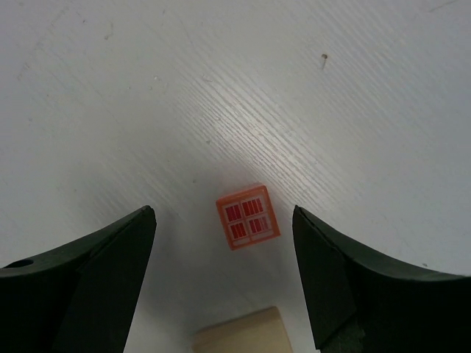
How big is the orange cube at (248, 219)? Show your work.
Actual size ≈ 3.0 cm
Endpoints: (239, 191), (256, 243)
Size in the image = √((256 - 239)² + (243 - 191)²) = 55 px
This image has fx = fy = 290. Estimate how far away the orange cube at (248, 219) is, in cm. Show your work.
Distance = focal length × actual size / size in the image = 290 × 3.0 / 55 = 15.8 cm
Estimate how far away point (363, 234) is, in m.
0.189
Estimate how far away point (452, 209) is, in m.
0.188
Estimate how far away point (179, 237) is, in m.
0.190
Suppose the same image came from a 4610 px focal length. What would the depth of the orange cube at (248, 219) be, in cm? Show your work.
Distance = focal length × actual size / size in the image = 4610 × 3.0 / 55 = 251.5 cm
